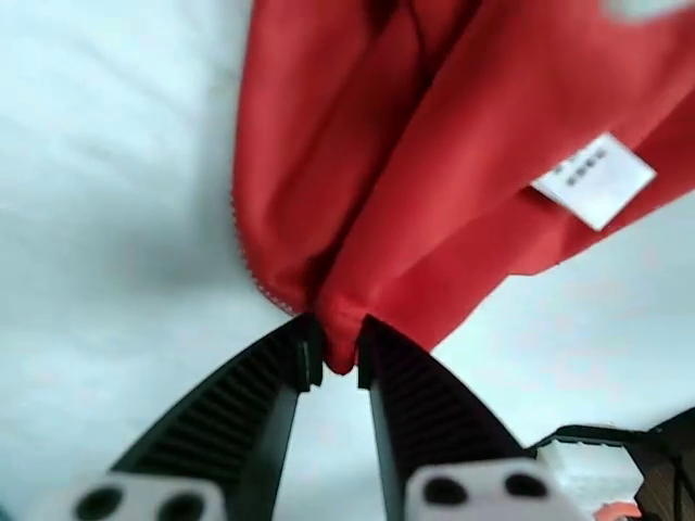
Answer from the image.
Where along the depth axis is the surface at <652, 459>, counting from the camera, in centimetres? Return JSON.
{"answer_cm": 23.4}

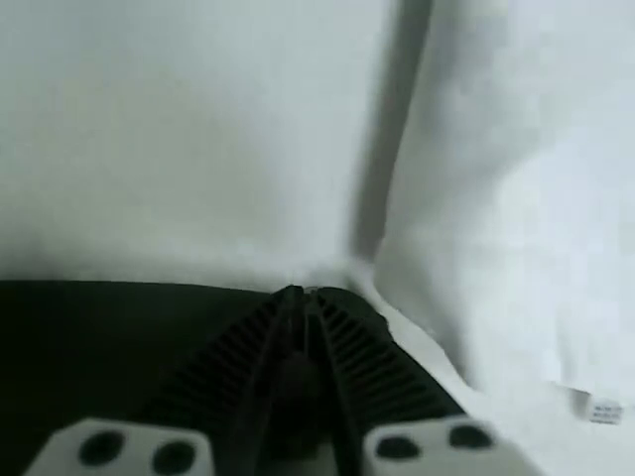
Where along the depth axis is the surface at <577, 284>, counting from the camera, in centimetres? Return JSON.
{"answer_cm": 14.3}

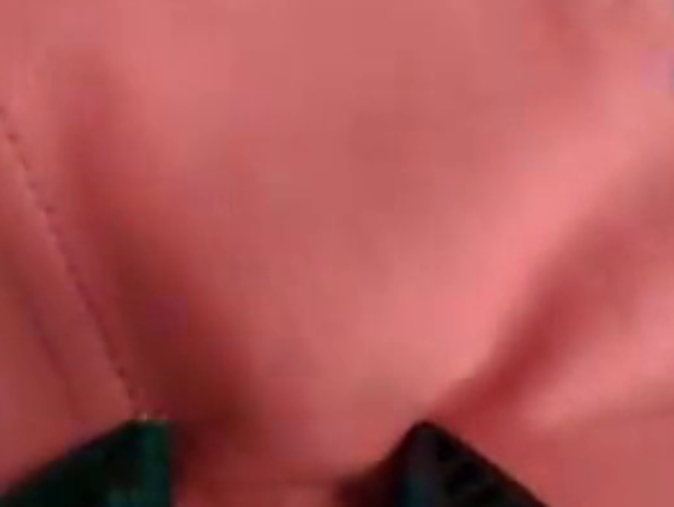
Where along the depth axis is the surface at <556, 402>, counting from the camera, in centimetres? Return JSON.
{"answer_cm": 14.6}

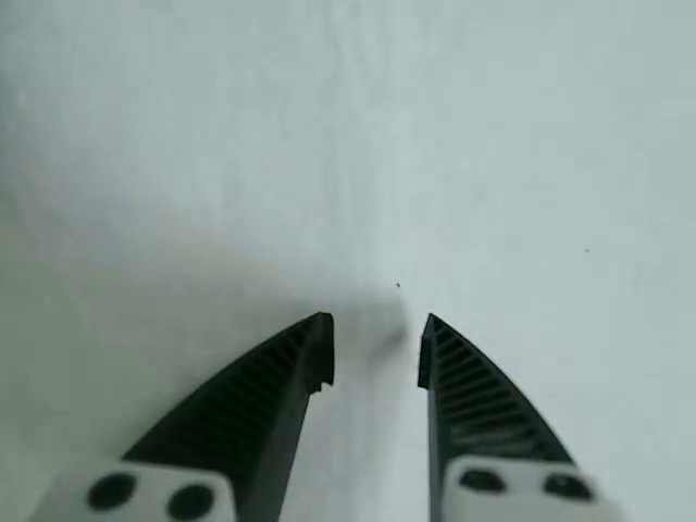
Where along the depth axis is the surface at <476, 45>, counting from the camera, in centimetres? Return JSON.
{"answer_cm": 13.1}

